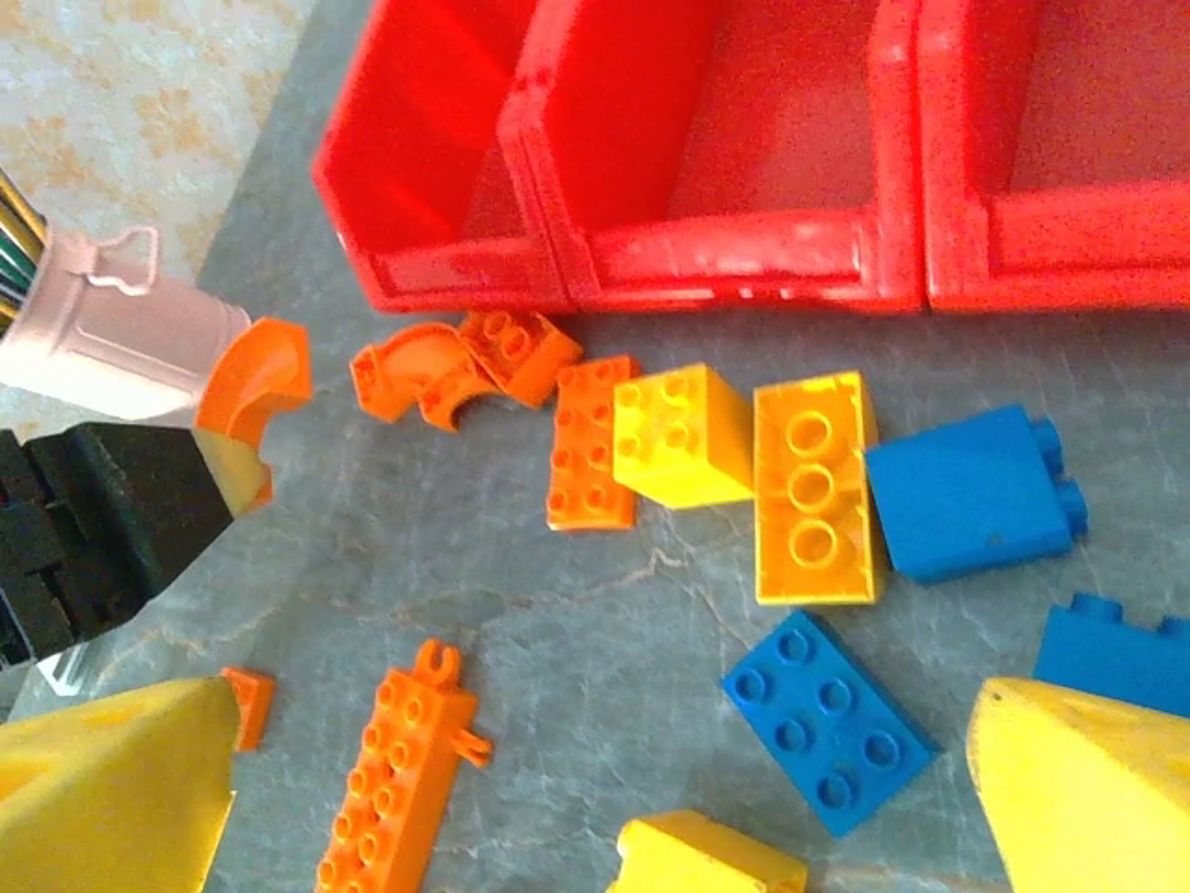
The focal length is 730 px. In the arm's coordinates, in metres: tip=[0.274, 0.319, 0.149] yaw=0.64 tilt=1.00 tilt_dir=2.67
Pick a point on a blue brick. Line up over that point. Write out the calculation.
Blue brick: at (824, 717)
Where the gripper would land: (863, 727)
Error right in the image: about -0.009 m
Error up in the image: about 0.003 m
Image right, in the arm's axes = (cos(yaw), sin(yaw)) = (cos(0.64), sin(0.64)) = (0.802, 0.597)
Image up, in the arm's axes = (-sin(yaw), cos(yaw)) = (-0.597, 0.802)
Move = error right * image right + error up * image up = -0.009 * (0.802, 0.597) + 0.003 * (-0.597, 0.802) = (-0.009, -0.003) m
New position = tip + move = (0.274, 0.319) + (-0.009, -0.003) = (0.265, 0.316) m
Length of the move = sqrt((-0.009)^2 + (-0.003)^2) = 0.009 m
Lined up before the move (within 0.02 m)? 0.009 < 0.02, so yes
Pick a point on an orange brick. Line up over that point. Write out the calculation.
Orange brick: at (584, 501)
Where the gripper would land: (863, 727)
Error right in the image: about -0.087 m
Error up in the image: about 0.076 m
Image right, in the arm's axes = (cos(yaw), sin(yaw)) = (cos(0.64), sin(0.64)) = (0.802, 0.597)
Image up, in the arm's axes = (-sin(yaw), cos(yaw)) = (-0.597, 0.802)
Move = error right * image right + error up * image up = -0.087 * (0.802, 0.597) + 0.076 * (-0.597, 0.802) = (-0.115, 0.009) m
New position = tip + move = (0.274, 0.319) + (-0.115, 0.009) = (0.159, 0.328) m
Length of the move = sqrt((-0.115)^2 + 0.009^2) = 0.115 m
Lined up before the move (within 0.02 m)? 0.115 >= 0.02, so no
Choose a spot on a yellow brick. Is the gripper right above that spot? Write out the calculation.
Yellow brick: at (683, 426)
Where the gripper would land: (863, 727)
Error right in the image: about -0.033 m
Error up in the image: about 0.082 m
Image right, in the arm's axes = (cos(yaw), sin(yaw)) = (cos(0.64), sin(0.64)) = (0.802, 0.597)
Image up, in the arm's axes = (-sin(yaw), cos(yaw)) = (-0.597, 0.802)
Move = error right * image right + error up * image up = -0.033 * (0.802, 0.597) + 0.082 * (-0.597, 0.802) = (-0.075, 0.046) m
New position = tip + move = (0.274, 0.319) + (-0.075, 0.046) = (0.199, 0.365) m
Length of the move = sqrt((-0.075)^2 + 0.046^2) = 0.088 m
Lined up (within 0.02 m)? 0.088 >= 0.02, so no
